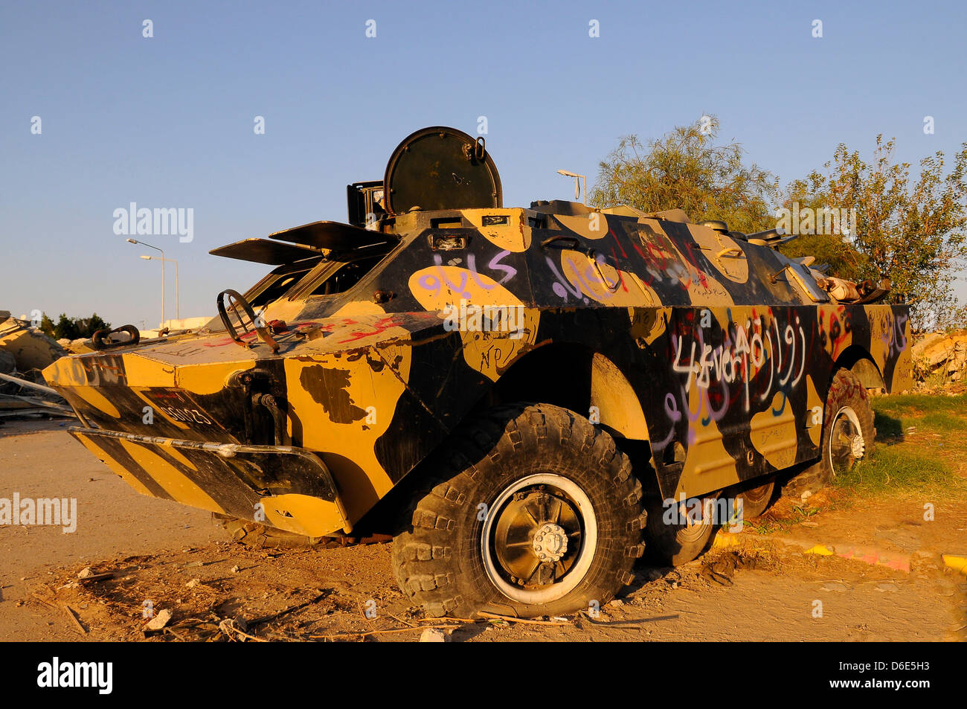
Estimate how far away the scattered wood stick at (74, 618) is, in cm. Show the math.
Endpoints: (66, 604), (86, 636)
Physical size ≈ 18.4 cm
Size in the image = √((86 - 66)² + (636 - 604)²) = 38 px
Focal length ≈ 780 px
Distance from the camera = focal length · physical size / size in the image = 780 · 18.4 / 38 = 377.7 cm
